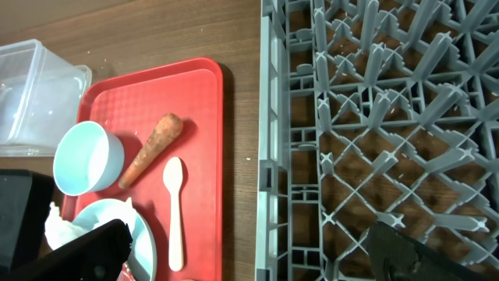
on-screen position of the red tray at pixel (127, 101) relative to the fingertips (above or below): above
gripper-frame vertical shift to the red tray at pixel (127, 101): down: 0.054 m
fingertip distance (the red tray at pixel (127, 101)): 0.428 m
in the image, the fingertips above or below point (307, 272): above
